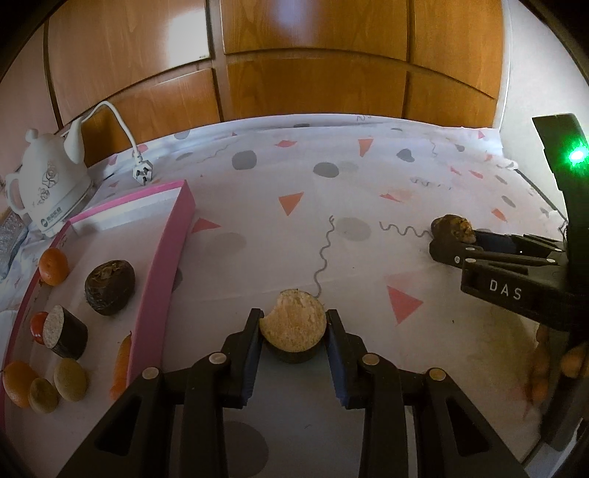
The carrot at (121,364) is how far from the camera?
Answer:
8.8 cm
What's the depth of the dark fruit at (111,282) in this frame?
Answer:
11.4 cm
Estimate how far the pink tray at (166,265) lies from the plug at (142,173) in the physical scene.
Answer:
22.6 cm
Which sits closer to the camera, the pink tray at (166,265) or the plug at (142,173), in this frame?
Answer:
the pink tray
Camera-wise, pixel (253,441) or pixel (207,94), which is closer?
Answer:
pixel (253,441)
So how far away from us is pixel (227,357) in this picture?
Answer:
7.6 cm
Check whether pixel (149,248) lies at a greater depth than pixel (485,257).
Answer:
yes
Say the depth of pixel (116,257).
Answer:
16.0 cm
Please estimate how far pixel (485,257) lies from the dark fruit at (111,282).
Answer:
23.9 cm
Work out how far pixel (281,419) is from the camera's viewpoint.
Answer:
8.7 cm
